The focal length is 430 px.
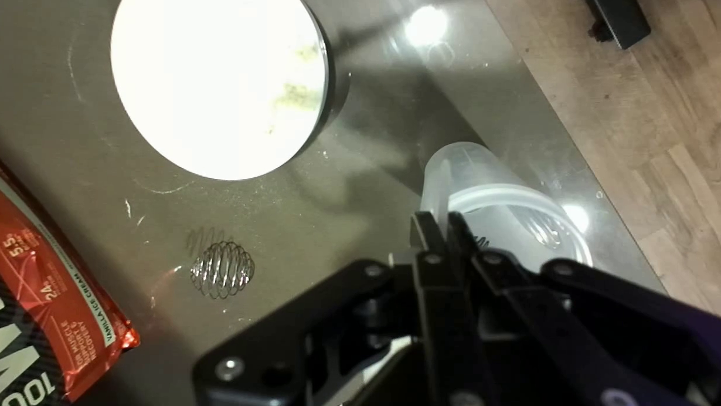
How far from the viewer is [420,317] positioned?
0.314 ft

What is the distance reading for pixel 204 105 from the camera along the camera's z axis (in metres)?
0.327

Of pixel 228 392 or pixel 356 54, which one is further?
pixel 356 54

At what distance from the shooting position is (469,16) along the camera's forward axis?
1.146ft

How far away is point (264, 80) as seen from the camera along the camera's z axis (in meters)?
0.317

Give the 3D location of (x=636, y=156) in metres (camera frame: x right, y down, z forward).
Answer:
(0.813, -0.136, 1.263)

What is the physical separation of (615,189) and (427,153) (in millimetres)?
1158

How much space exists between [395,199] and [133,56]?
9.62 inches

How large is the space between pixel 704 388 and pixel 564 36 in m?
1.300

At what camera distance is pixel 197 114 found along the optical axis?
0.330 m

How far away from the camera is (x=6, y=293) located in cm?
37.7

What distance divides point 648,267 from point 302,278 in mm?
332

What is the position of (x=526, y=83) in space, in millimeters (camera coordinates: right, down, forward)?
(140, -101, 360)

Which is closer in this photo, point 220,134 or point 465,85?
point 220,134

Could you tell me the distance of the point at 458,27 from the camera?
1.158 ft

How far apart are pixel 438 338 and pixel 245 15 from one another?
0.287 metres

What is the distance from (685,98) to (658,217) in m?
0.357

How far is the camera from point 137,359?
1.677ft

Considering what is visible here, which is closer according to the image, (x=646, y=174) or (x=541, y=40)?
(x=541, y=40)

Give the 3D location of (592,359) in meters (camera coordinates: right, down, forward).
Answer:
(0.042, 0.028, 0.078)

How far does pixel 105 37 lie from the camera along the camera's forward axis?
1.282ft

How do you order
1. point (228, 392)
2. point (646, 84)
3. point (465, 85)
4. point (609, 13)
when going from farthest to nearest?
point (646, 84) → point (609, 13) → point (465, 85) → point (228, 392)

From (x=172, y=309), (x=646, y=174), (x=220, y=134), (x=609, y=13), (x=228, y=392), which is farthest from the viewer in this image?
(x=646, y=174)
